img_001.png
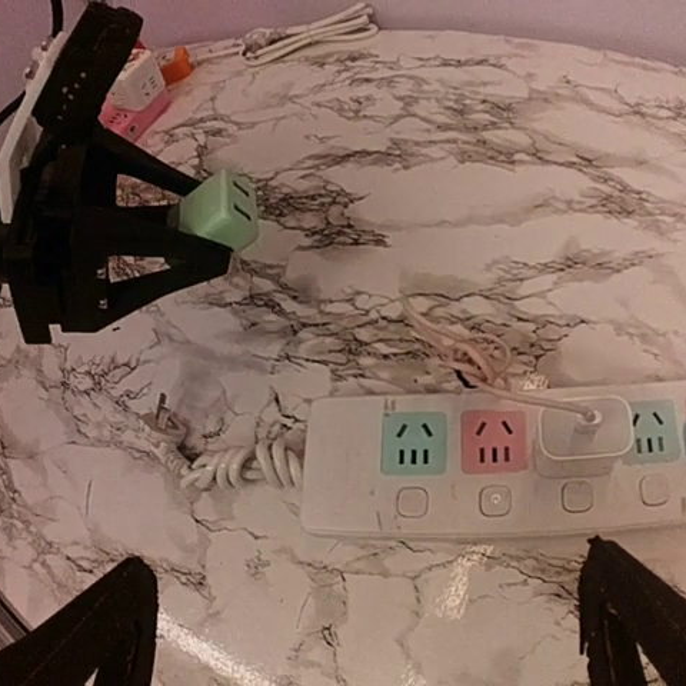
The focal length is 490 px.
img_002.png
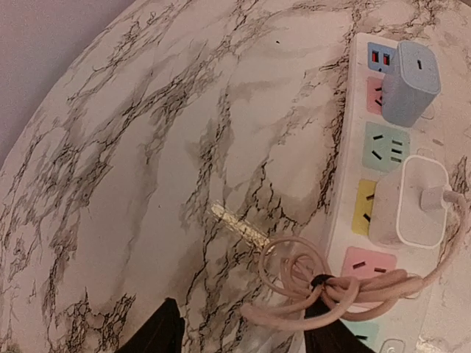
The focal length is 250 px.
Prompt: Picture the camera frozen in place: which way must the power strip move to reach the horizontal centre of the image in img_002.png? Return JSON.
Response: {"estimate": "left"}

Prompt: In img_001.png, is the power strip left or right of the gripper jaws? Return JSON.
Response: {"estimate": "right"}

